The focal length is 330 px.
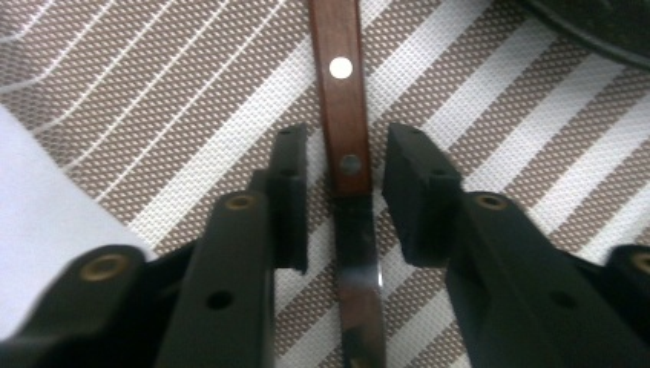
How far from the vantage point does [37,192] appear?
0.349 feet

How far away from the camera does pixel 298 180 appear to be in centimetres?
7.3

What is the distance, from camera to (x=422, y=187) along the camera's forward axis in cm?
7.2

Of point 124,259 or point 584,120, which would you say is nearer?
point 124,259

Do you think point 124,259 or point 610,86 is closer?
point 124,259

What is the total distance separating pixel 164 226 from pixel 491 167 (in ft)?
0.355

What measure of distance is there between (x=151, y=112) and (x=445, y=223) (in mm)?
92

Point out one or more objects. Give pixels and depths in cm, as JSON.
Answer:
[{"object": "knife", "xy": [342, 115], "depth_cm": 9.2}, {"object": "striped mat", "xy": [154, 92], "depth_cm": 10.4}]

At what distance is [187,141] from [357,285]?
6.9 centimetres

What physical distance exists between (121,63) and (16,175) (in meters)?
0.050

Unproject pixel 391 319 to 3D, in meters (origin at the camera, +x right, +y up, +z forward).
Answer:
(0.023, -0.046, 0.114)

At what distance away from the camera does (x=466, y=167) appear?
108 millimetres

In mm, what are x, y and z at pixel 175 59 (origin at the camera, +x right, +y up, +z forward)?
(-46, 39, 103)

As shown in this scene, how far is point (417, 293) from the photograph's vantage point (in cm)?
11.3

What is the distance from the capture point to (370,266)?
0.096m

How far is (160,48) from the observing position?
4.02 inches

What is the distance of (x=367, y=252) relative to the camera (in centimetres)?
9.6
